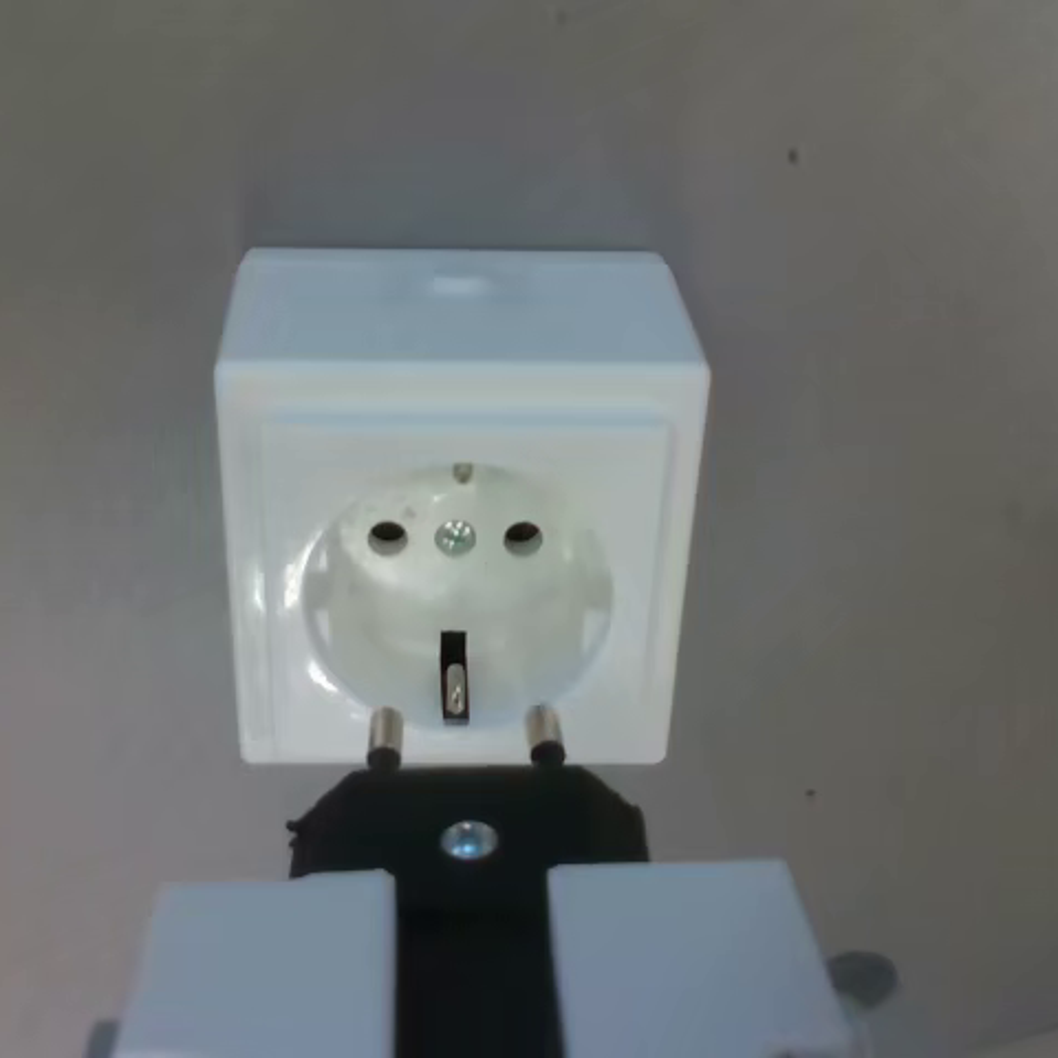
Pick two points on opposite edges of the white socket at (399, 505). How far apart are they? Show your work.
Physical span ~ 5.8 cm
Opposite edges: (225, 505), (693, 505)
Span in pixels = 693 - 225 = 468 px
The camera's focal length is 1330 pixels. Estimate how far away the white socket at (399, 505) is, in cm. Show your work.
Depth = focal length * physical span / span in pixels = 1330 * 5.8 / 468 = 16.5 cm
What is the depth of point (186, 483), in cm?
21.8
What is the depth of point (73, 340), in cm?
20.6
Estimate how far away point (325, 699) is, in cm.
17.8
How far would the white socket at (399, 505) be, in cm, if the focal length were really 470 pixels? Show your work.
Depth = focal length * physical span / span in pixels = 470 * 5.8 / 468 = 5.8 cm
